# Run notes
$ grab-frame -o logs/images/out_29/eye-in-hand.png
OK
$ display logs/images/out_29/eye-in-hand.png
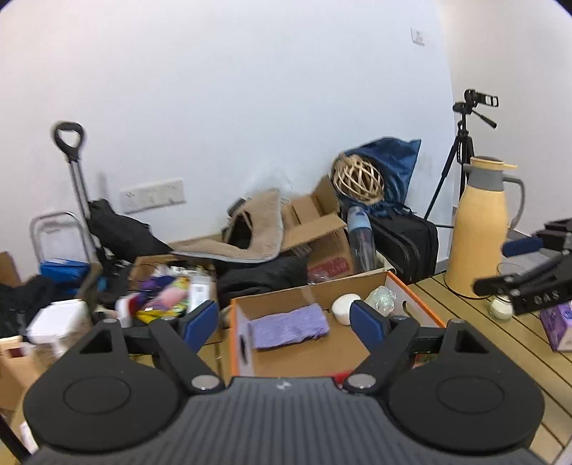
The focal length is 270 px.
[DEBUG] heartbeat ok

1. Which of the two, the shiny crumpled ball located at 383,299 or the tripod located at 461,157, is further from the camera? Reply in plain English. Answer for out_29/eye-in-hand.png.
The tripod is the more distant one.
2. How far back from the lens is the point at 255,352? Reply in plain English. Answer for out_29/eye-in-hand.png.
Close to 17.5 in.
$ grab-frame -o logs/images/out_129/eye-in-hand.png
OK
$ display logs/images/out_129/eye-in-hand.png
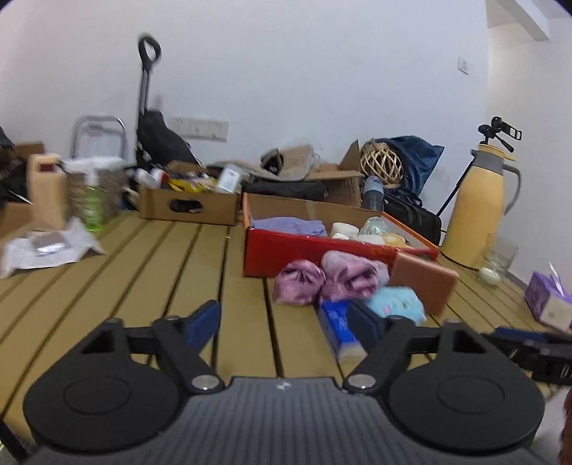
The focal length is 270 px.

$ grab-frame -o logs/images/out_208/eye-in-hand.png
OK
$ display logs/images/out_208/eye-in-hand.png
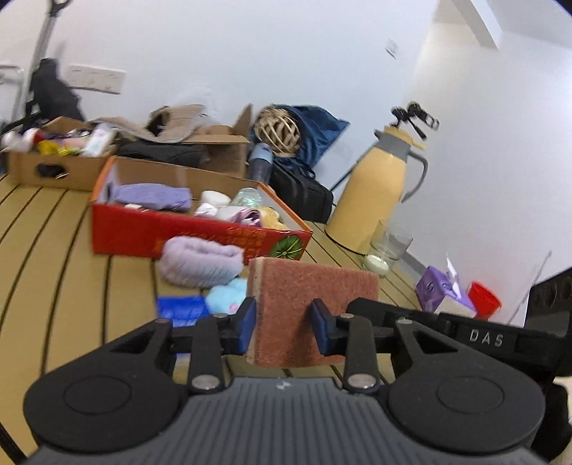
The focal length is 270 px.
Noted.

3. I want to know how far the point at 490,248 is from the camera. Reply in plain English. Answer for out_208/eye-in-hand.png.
63.3 in or so.
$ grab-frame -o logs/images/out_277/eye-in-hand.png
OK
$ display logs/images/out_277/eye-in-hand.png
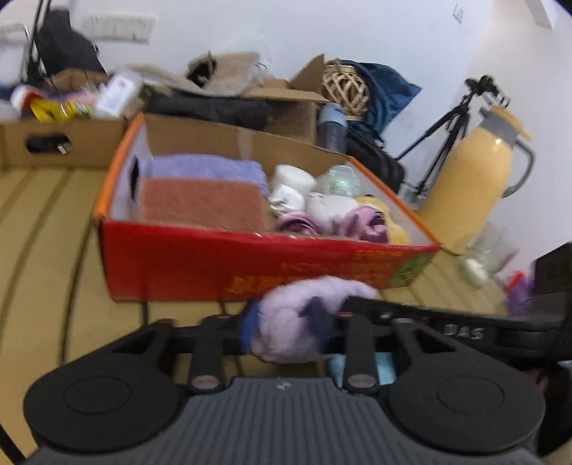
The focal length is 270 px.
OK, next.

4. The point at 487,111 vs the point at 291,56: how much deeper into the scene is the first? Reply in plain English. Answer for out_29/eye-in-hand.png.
About 8.5 in further away.
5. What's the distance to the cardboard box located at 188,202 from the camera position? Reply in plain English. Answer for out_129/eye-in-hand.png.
The camera is 20.5 in from the cardboard box located at 188,202.
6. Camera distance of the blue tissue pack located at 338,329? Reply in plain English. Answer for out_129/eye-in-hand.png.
Around 10.0 in.
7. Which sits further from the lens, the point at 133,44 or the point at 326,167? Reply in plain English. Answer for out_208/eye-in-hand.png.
I think the point at 326,167.
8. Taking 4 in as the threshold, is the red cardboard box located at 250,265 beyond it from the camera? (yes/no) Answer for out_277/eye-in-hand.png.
Yes.
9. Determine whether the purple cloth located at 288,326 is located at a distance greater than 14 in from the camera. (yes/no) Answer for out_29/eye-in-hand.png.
Yes.
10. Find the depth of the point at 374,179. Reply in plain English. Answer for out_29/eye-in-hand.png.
Estimated at 36.4 in.
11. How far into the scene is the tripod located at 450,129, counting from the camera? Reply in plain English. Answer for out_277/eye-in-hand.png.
34.4 in from the camera.
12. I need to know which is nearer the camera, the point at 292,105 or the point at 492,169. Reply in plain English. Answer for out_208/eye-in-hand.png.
That would be the point at 292,105.
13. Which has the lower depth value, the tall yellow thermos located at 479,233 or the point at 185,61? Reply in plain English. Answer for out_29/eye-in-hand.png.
Should be the tall yellow thermos located at 479,233.
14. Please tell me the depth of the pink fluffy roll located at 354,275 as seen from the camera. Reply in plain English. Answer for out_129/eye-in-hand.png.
Roughly 12.5 in.
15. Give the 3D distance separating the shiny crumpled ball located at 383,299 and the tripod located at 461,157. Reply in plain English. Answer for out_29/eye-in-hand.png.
That's roughly 34.1 in.
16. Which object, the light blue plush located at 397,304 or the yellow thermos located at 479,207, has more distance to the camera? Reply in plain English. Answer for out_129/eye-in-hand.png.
The yellow thermos is the more distant one.
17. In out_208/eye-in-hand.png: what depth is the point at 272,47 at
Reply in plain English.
35.8 in, roughly.
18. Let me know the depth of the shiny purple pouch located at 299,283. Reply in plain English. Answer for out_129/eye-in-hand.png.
Looks like 12.7 in.
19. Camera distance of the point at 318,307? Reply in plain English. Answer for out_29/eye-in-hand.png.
Somewhere near 19.5 in.
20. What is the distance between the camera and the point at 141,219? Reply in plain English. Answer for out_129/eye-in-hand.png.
19.9 in.
